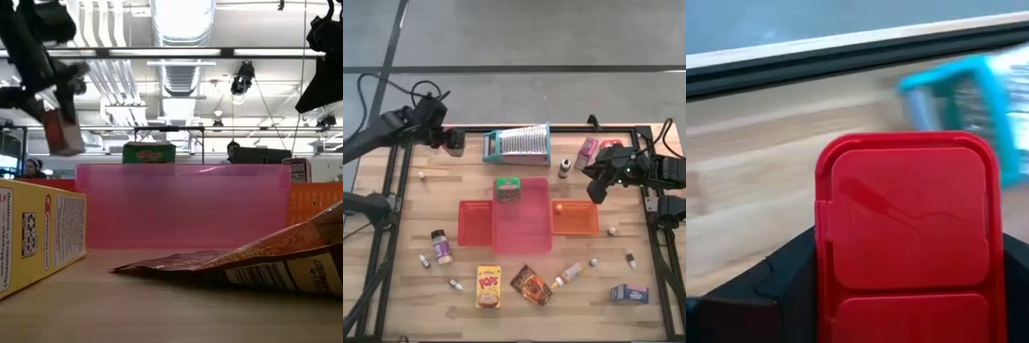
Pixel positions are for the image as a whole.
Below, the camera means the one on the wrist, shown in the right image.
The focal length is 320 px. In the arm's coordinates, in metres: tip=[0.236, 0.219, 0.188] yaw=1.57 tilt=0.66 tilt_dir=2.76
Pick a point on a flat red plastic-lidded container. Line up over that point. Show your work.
Flat red plastic-lidded container: pixel (907, 234)
Where the gripper would land: (902, 233)
Gap right in the image ≈ -0.012 m
Gap up in the image ≈ -0.003 m
Image right, in the arm's axes = (cos(yaw), sin(yaw)) = (cos(1.57), sin(1.57)) = (0.001, 1.000)
Image up, in the arm's axes = (-sin(yaw), cos(yaw)) = (-1.000, 0.001)
Move = gap right * image right + gap up * image up = -0.012 * (0.001, 1.000) + (-0.003) * (-1.000, 0.001) = (0.003, -0.012) m
Target = tip + move = (0.236, 0.219) + (0.003, -0.012) = (0.239, 0.207) m
Length of the move = sqrt(0.003^2 + (-0.012)^2) = 0.012 m
Lined up to begin with (within 0.02 m)? 0.012 < 0.02, so yes
